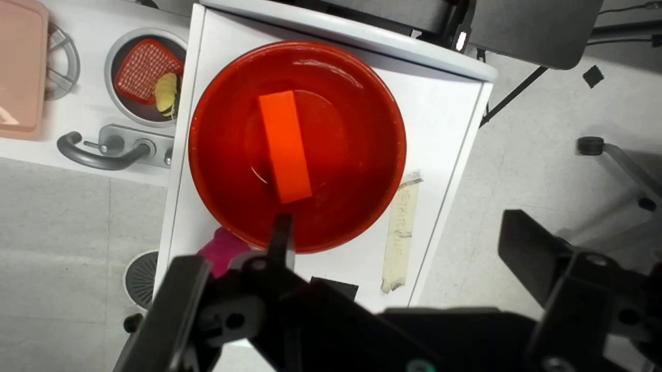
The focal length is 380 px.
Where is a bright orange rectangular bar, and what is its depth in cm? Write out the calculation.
Position in the image: (285, 147)
Opposite edges: (275, 93), (295, 201)
Size in pixels = sqrt((295 - 275)**2 + (201 - 93)**2) = 110 px
Real size ~ 9.0 cm
Distance from the camera = focal length * real size / size in pixels = 380 * 9.0 / 110 = 31.1 cm
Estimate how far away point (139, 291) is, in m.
1.250
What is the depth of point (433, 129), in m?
0.340
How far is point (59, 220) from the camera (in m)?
1.148
